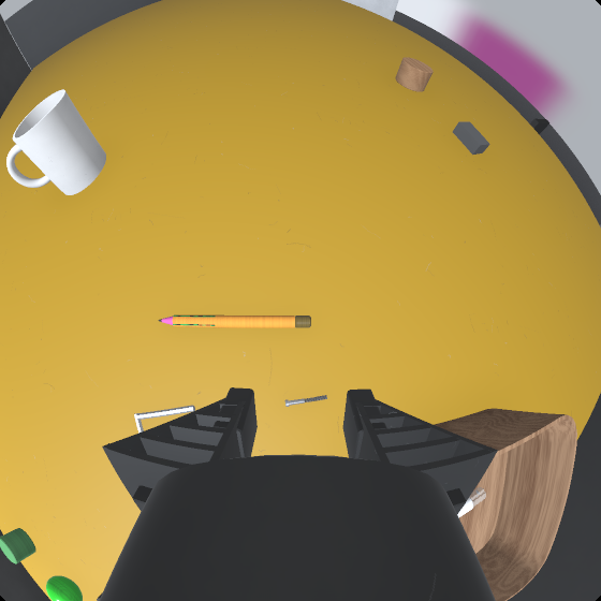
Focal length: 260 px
1. Lining up with the mug — what's the left/right and up/down move for the gripper?
I'd say 0.213 metres to the left and 0.163 metres up.
2. How does the arm need to move the fingertips, in the gripper frame, to reach the cylinder at pixel 413,74?
About 0.152 metres to the right, 0.303 metres up and 0.221 metres forward.
3. fingertips to the bolt, forward component along the gripper's pointing direction only?
I'd say 0.054 metres.
4. how far is the block in front of gripper along the direction its pointing
0.183 metres in the pointing direction.
